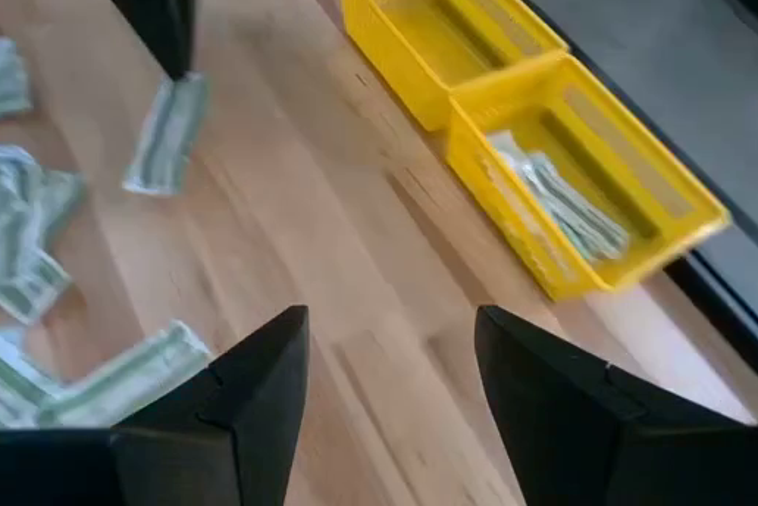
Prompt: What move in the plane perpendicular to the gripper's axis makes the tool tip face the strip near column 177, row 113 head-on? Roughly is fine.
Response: left 14 cm and up 2 cm

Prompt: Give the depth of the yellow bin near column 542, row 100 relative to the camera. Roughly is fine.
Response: 35 cm

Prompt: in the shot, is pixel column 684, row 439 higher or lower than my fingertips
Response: lower

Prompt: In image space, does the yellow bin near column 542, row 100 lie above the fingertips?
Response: yes

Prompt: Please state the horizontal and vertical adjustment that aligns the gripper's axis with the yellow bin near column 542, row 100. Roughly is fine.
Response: right 13 cm and up 3 cm

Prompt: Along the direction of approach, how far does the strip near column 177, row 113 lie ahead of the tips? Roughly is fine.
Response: 25 cm

